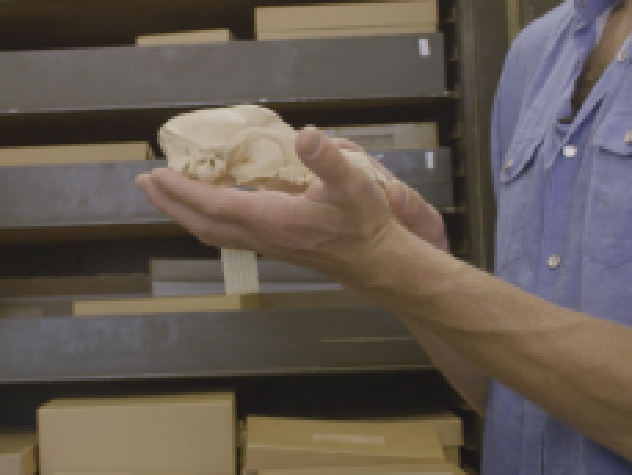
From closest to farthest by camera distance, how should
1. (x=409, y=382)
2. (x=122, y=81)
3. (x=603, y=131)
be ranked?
(x=603, y=131), (x=122, y=81), (x=409, y=382)

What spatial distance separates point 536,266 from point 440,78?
778 mm

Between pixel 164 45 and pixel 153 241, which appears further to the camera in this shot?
pixel 153 241

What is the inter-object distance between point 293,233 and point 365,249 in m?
0.08

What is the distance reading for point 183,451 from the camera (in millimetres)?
2191

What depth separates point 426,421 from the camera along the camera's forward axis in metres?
2.32

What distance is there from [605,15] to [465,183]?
64 centimetres

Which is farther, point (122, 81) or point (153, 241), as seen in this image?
point (153, 241)

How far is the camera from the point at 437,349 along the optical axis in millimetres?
1696

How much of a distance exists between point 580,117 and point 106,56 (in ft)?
3.33

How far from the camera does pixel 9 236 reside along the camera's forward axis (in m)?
2.33

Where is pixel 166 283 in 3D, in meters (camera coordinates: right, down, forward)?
(-0.30, 0.09, 2.31)

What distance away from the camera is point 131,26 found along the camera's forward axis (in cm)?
252

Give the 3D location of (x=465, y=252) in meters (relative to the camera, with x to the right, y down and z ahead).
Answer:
(0.28, 0.03, 2.25)

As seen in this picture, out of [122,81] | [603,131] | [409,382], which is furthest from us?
[409,382]

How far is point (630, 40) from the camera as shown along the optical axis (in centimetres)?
150

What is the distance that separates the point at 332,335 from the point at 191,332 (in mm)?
261

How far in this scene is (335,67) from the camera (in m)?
2.20

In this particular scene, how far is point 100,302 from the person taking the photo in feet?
7.17

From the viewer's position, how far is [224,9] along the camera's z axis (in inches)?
94.7

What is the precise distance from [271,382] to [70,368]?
741mm

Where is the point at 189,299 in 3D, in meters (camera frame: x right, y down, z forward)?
(-0.25, 0.12, 2.20)

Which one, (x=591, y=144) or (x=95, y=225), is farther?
(x=95, y=225)
